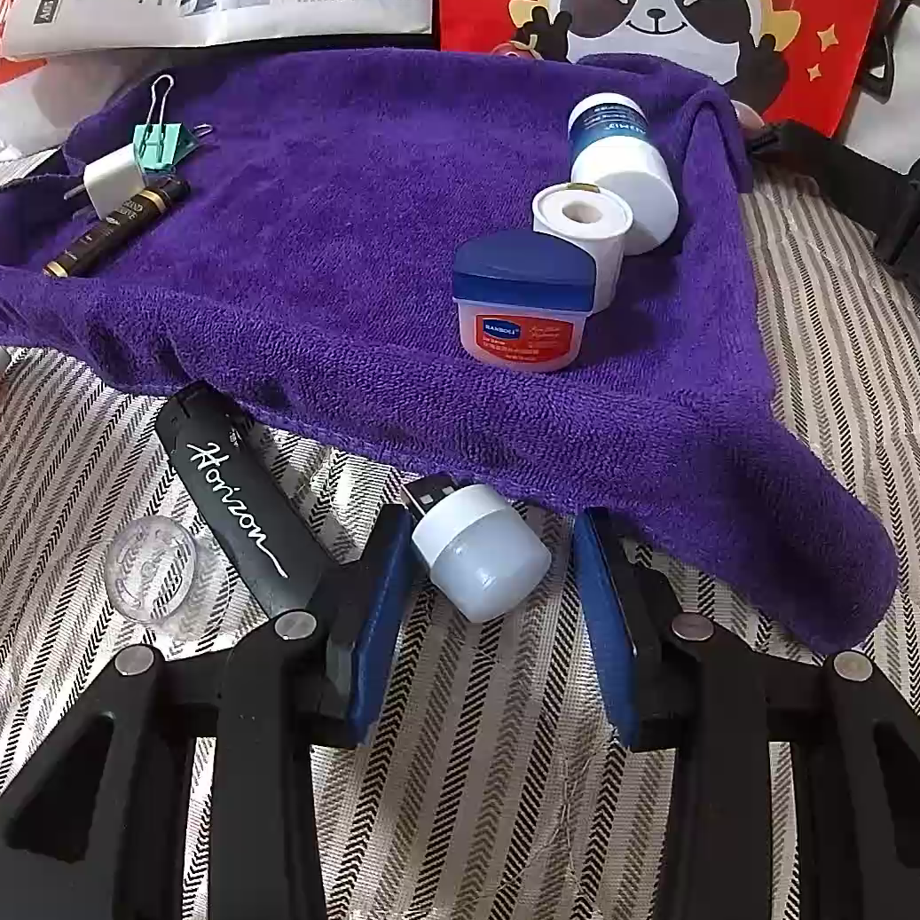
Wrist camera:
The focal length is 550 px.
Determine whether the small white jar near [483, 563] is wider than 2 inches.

No.

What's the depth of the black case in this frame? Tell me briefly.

Close to 4.5 inches.

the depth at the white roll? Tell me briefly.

Estimated at 5.8 inches.

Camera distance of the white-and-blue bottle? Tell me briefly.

6.6 inches, roughly.

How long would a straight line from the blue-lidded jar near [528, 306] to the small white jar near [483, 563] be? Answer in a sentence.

The distance is about 2.4 inches.

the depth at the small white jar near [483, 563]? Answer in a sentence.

The small white jar near [483, 563] sits about 4.1 inches away.

